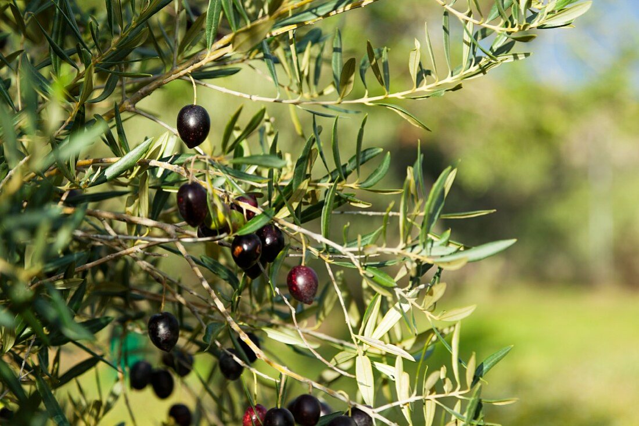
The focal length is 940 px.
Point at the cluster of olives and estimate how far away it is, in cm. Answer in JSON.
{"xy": [245, 244], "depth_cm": 47.7}
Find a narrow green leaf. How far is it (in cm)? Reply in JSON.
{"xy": [337, 151], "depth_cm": 49.6}
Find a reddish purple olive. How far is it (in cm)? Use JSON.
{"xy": [192, 203], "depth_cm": 46.6}
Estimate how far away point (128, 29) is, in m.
0.510
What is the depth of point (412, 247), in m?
0.462
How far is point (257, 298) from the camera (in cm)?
66.9
